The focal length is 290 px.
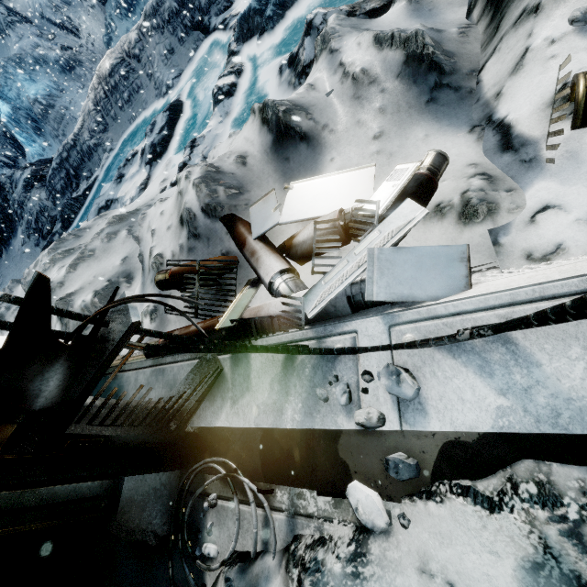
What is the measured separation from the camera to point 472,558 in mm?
1072

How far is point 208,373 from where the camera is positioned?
218cm

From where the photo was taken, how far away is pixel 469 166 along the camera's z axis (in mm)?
2049

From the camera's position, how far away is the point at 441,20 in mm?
3012

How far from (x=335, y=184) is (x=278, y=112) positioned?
150cm

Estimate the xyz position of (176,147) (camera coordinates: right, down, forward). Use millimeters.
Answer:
(-3318, -4151, 8328)

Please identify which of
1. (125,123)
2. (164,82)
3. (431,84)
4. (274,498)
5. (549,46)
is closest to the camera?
(274,498)

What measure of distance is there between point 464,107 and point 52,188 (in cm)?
1717

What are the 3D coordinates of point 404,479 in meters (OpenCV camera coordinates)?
(0.50, 0.83, 1.31)

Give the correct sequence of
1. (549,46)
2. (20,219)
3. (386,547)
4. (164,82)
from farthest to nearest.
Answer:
1. (20,219)
2. (164,82)
3. (549,46)
4. (386,547)

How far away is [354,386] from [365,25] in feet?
13.7

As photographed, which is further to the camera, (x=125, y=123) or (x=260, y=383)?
(x=125, y=123)

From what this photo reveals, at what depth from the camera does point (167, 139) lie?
8.40 meters

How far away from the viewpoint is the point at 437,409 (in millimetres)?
1366

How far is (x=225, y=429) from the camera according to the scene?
6.78ft

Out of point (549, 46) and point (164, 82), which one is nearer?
point (549, 46)

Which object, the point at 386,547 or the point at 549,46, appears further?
the point at 549,46

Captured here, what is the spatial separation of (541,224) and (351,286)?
1.07 metres

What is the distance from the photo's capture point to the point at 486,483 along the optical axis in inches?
46.0

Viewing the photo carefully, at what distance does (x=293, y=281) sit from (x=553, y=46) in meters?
2.26

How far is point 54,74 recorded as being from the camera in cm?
1942

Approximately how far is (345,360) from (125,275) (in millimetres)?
4995

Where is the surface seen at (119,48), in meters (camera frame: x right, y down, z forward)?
(-7.40, -10.44, 12.49)
